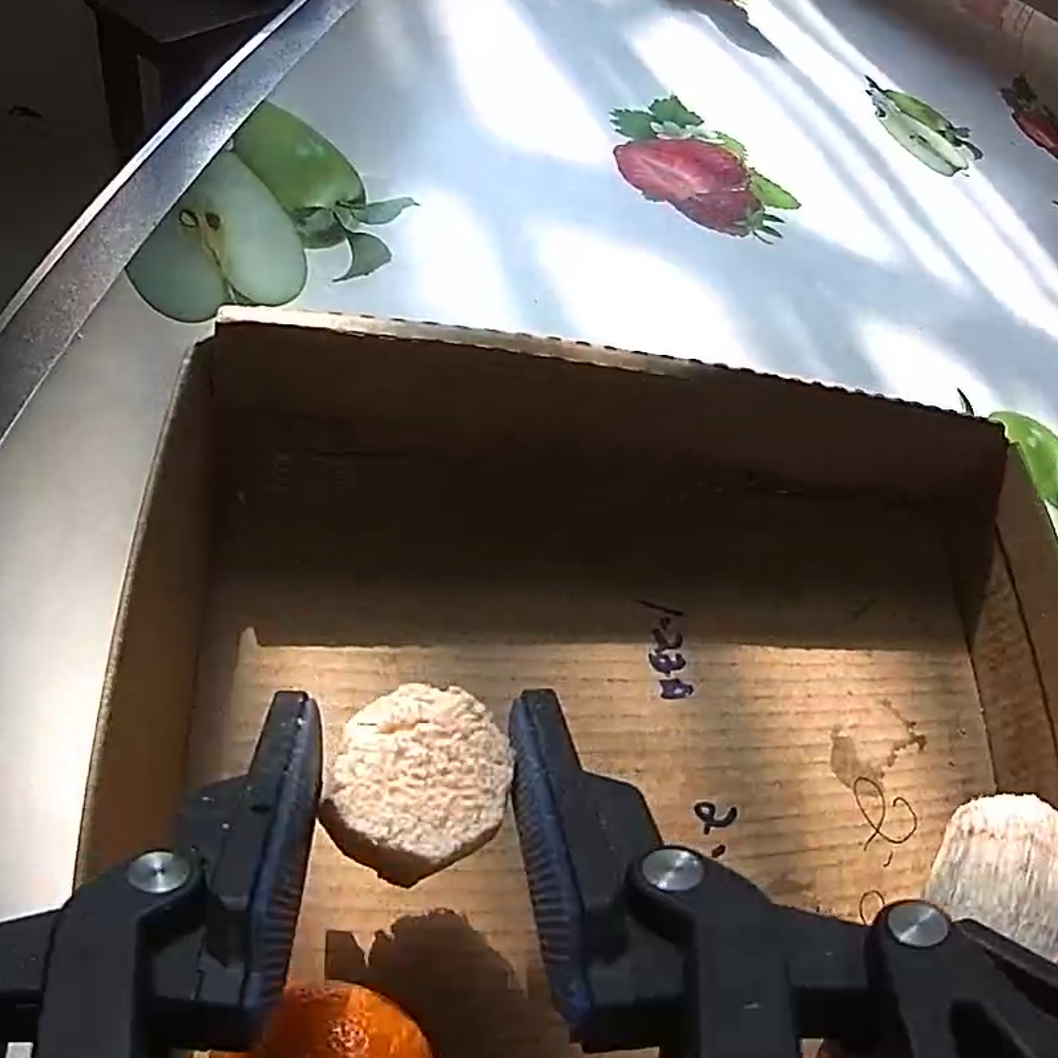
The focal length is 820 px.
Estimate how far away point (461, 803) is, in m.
0.108
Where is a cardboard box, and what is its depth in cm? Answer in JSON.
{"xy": [800, 612], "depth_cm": 17.7}
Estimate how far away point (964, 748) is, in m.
0.164
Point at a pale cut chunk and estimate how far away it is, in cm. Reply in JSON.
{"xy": [416, 784], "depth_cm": 10.9}
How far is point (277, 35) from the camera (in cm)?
28.9
